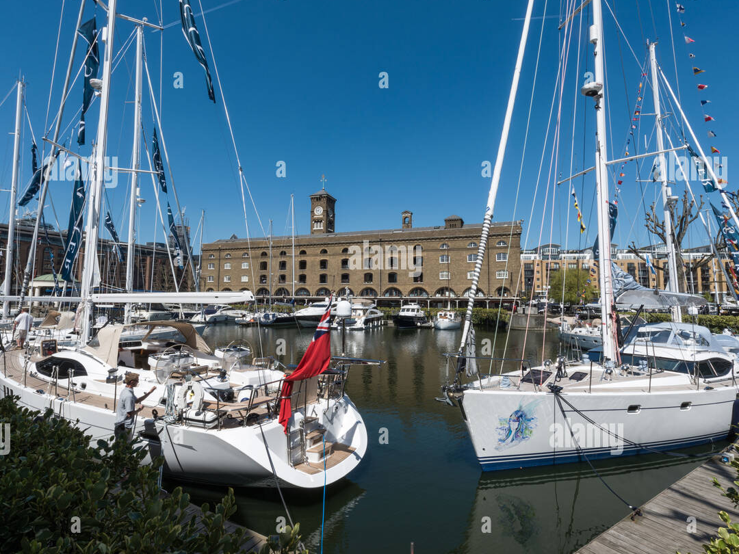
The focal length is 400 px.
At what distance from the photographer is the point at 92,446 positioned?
4.32 metres

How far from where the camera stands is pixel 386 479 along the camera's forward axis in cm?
849

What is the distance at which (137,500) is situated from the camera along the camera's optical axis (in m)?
3.20

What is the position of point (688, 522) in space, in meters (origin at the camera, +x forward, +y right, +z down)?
(5.51, 4.69, 3.62)

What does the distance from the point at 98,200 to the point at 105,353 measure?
18.5ft

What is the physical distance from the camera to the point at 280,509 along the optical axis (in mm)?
7269

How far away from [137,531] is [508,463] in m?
7.74

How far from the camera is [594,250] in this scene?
1437 cm

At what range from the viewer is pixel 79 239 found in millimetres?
15138

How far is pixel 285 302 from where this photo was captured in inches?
2618

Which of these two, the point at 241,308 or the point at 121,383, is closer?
the point at 121,383

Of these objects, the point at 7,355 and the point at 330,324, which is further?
the point at 7,355

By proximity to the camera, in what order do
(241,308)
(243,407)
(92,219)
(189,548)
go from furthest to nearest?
(241,308) > (92,219) > (243,407) > (189,548)

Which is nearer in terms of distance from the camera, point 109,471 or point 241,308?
point 109,471

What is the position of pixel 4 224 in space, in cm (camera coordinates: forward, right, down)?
(7338, -6462, -910)

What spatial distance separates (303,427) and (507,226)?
54.6 meters

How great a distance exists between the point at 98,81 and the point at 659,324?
21719mm

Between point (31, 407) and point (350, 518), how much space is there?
7.73 metres

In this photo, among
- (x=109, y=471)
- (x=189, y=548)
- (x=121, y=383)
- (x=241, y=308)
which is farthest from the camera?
(x=241, y=308)

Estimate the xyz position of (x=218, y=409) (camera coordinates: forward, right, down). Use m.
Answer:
(7.30, -2.75, 2.45)

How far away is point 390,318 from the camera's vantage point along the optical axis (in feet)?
169

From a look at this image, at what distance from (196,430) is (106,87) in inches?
471

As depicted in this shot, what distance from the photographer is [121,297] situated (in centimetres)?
1052
